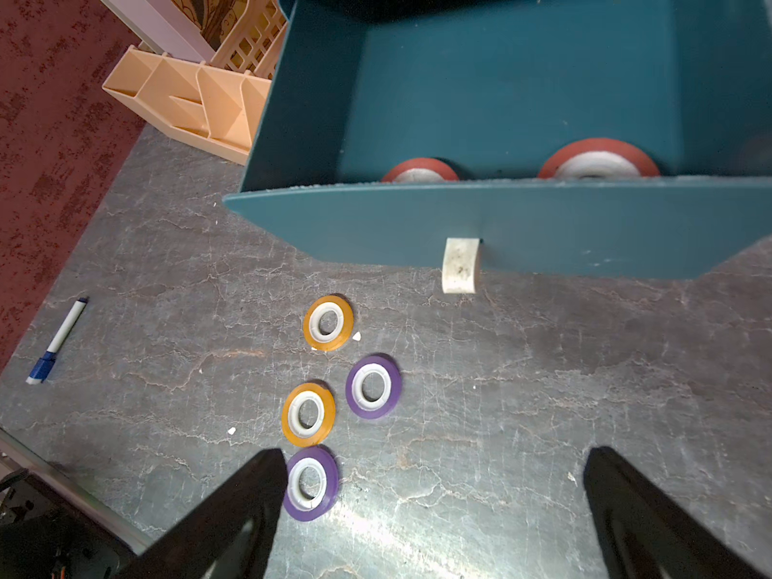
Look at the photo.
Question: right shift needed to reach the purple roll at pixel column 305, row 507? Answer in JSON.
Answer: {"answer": false}

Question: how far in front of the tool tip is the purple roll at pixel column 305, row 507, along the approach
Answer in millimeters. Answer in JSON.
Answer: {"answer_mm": 111}

